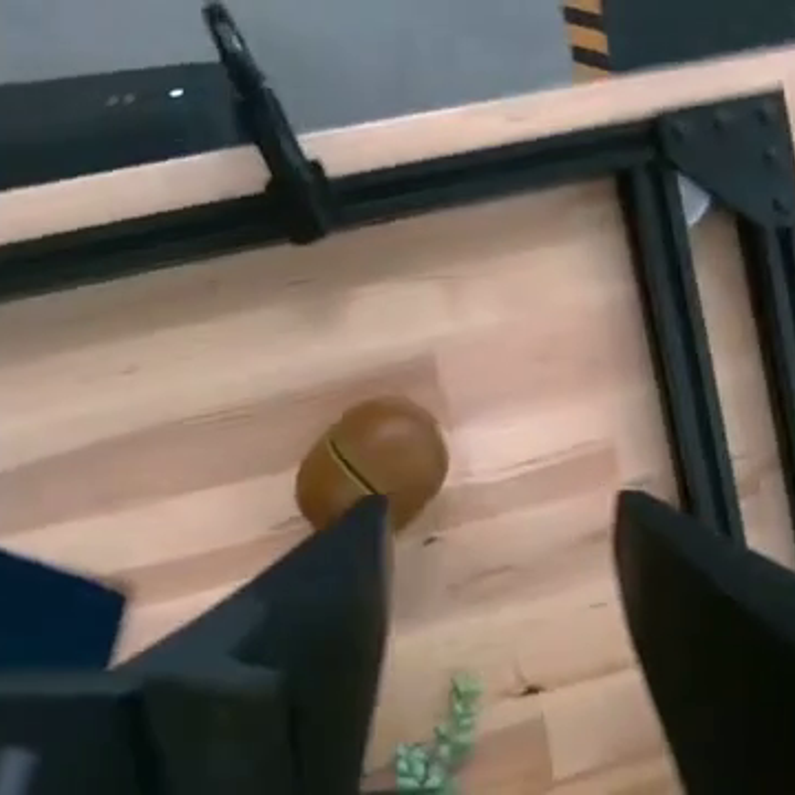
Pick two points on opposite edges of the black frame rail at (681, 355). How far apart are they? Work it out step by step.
Real size: about 2.5 cm
Opposite edges: (654, 361), (711, 350)
Size in pixels = sqrt((711 - 654)^2 + (361 - 350)^2) = 58 px
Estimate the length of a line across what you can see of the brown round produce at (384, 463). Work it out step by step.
Real size: about 5.8 cm
Opposite edges: (304, 461), (447, 465)
Size in pixels = sqrt((447 - 304)^2 + (465 - 461)^2) = 143 px
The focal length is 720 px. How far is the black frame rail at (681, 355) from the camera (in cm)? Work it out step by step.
Depth = focal length * real size / size in pixels = 720 * 2.5 / 58 = 31.0 cm
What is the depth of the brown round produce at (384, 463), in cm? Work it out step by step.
Depth = focal length * real size / size in pixels = 720 * 5.8 / 143 = 29.2 cm
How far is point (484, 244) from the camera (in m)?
0.33
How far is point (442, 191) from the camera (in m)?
0.31
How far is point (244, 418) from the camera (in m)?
0.32
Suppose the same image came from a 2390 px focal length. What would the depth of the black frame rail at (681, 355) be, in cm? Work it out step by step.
Depth = focal length * real size / size in pixels = 2390 * 2.5 / 58 = 103.0 cm
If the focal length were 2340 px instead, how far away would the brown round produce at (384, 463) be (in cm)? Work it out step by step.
Depth = focal length * real size / size in pixels = 2340 * 5.8 / 143 = 94.9 cm
